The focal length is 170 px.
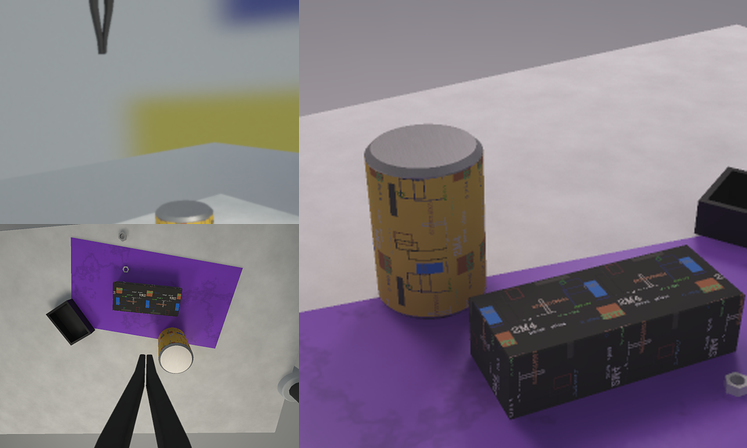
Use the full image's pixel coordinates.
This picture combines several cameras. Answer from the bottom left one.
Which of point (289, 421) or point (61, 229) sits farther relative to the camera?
point (289, 421)

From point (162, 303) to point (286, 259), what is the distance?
0.969ft

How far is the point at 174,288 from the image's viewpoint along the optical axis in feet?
1.186

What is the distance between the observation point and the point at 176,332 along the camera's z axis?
15.63 inches

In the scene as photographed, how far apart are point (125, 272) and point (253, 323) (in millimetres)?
346

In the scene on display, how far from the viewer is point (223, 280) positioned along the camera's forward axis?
1.287 ft

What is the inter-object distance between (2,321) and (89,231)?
0.341 meters

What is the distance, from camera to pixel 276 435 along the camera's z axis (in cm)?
160.5

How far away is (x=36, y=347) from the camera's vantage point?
1.578 ft

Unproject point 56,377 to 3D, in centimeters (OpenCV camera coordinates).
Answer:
(-28.9, 12.8, 51.6)

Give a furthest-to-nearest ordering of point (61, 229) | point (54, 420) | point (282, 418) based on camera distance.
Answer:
point (282, 418) > point (54, 420) > point (61, 229)

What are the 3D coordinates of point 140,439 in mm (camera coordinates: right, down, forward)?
(-88, 1059, 1705)

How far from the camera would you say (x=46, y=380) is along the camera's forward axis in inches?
20.59

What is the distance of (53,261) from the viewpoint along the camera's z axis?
0.395 meters

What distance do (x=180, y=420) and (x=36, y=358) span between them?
49.4 cm

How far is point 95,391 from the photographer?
1.737 feet

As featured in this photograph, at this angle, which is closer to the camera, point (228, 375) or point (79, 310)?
point (79, 310)
